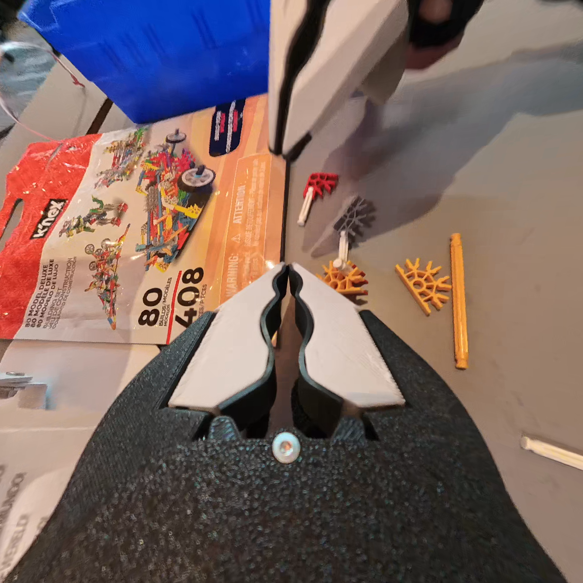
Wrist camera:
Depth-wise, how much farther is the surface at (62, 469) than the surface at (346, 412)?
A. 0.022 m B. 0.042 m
A
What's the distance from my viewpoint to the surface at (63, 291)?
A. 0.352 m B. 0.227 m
B
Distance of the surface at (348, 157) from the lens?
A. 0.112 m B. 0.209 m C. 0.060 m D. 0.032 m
B
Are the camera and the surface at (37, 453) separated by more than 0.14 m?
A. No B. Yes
A
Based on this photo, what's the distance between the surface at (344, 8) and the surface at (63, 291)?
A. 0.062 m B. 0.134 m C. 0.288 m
C
